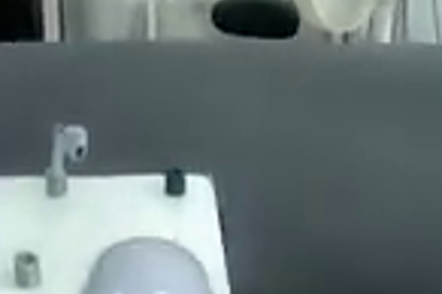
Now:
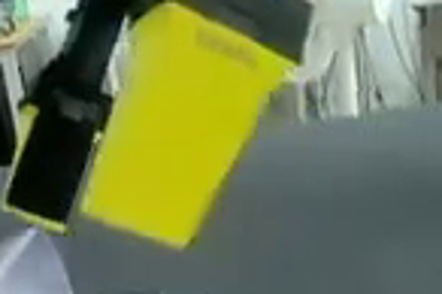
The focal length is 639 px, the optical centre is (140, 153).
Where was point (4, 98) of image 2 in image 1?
[39, 17]
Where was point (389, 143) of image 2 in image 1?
[413, 70]
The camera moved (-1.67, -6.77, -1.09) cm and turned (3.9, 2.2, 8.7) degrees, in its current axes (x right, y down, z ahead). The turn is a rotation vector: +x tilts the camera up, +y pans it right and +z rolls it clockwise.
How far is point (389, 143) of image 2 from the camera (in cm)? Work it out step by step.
Match in image 1: (413, 70)
Lens distortion: too large to triangulate
Estimated depth: about 59.0 cm
